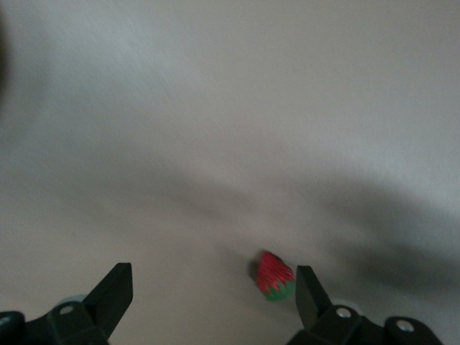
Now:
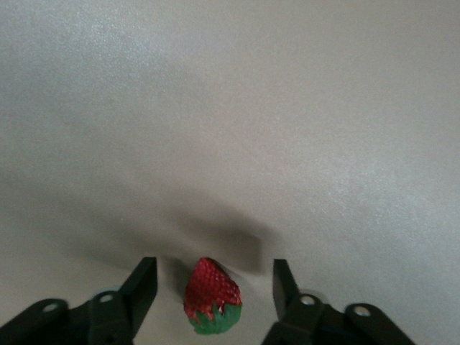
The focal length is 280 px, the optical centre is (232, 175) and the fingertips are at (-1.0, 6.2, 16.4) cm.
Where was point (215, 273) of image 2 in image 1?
[276, 261]
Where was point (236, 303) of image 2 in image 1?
[292, 280]
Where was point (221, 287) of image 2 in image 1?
[281, 270]
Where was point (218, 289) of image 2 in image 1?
[279, 271]
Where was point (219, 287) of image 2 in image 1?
[280, 270]
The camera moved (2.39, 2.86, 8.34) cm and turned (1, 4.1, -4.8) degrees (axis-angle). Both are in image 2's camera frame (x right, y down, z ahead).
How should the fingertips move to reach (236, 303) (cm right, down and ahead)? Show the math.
Same point in image 1: (292, 280)
Lens distortion: small
Without the rotation = (292, 280) rotated by (-1, -4.1, 4.8) degrees = (263, 288)
Parallax in x = 263 - 236 = 27 px
Pixels from centre = 263 - 232 = 31 px
Depth = (focal length · move right - pixels from centre · move ahead) / parallax = (280 · 2.39 - 31 · 8.34) / 27 = (669.2 - 258.54) / 27 = 410.66 / 27 = 15.2 cm
Right of the camera = (x - centre x) · depth / focal length = (236 - 232) · 15.2 / 280 = 0.2 cm
Down from the camera = (y - centre y) · depth / focal length = (303 - 175) · 15.2 / 280 = 6.9 cm
From the fingertips = (right, down, depth) - fingertips = (0.2, 6.9, 15.2) - (-1.0, 6.2, 16.4) = (1.2, 0.7, -1.2) cm
Would closing now pinch that exact spot? yes
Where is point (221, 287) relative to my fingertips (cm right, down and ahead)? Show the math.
Same point in image 1: (281, 270)
Lens distortion: small
Without the rotation = (281, 270) rotated by (-1, -4.1, 4.8) degrees = (253, 278)
Parallax in x = 253 - 221 = 32 px
Pixels from centre = 253 - 232 = 21 px
Depth = (focal length · move right - pixels from centre · move ahead) / parallax = (280 · 2.39 - 21 · 8.34) / 32 = (669.2 - 175.14) / 32 = 494.06 / 32 = 15.4 cm
Right of the camera = (x - centre x) · depth / focal length = (221 - 232) · 15.4 / 280 = -0.6 cm
Down from the camera = (y - centre y) · depth / focal length = (287 - 175) · 15.4 / 280 = 6.2 cm
From the fingertips = (right, down, depth) - fingertips = (-0.6, 6.2, 15.4) - (-1.0, 6.2, 16.4) = (0.4, 0.0, -1.0) cm
Would closing now pinch that exact spot? yes
